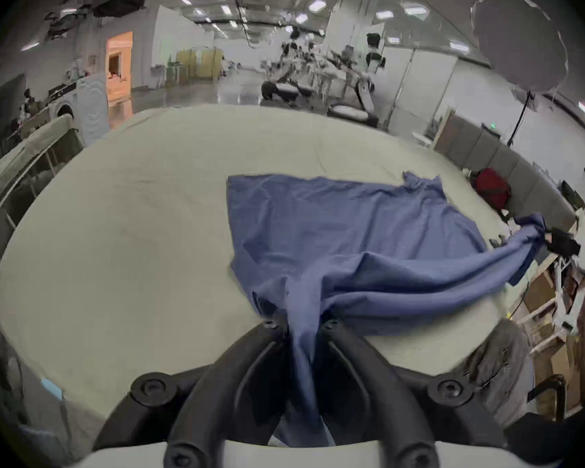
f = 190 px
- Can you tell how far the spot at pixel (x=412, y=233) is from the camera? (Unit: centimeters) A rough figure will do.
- 33 cm.
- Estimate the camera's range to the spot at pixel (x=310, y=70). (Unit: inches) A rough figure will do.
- 135 in.
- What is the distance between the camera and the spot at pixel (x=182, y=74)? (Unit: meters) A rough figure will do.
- 4.38 m.
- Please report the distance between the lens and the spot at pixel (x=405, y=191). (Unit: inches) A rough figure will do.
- 18 in.
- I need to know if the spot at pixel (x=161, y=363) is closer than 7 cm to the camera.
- No.
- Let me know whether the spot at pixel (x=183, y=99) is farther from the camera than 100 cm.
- Yes.
